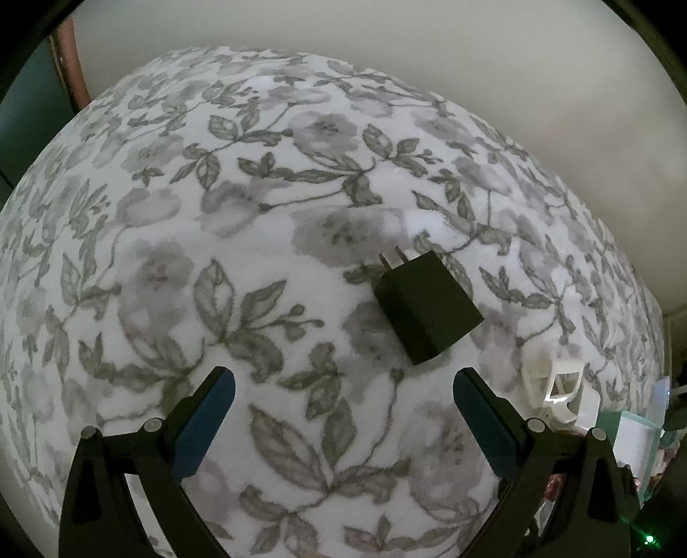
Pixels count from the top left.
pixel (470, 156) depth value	0.222 m
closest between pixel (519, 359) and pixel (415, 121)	pixel (519, 359)
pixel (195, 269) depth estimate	0.143 m
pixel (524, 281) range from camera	0.178 m
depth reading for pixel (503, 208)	0.202 m
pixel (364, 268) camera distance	0.161 m
